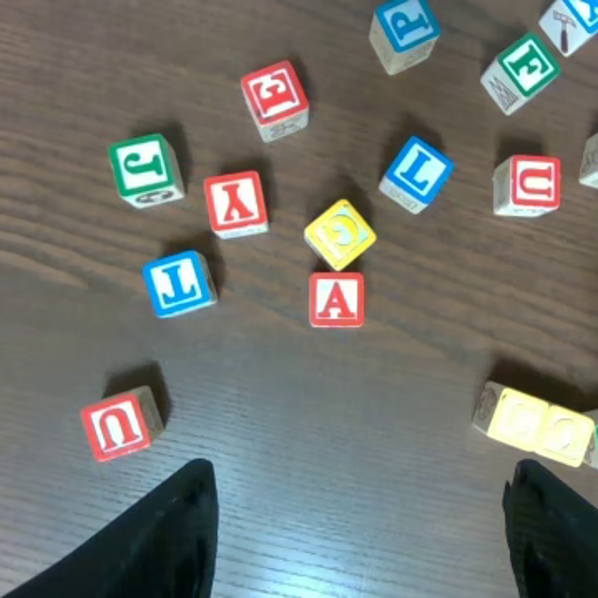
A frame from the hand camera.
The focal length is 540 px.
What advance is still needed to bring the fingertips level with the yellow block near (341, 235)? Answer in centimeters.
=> approximately 21.8cm
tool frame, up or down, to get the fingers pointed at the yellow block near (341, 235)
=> down
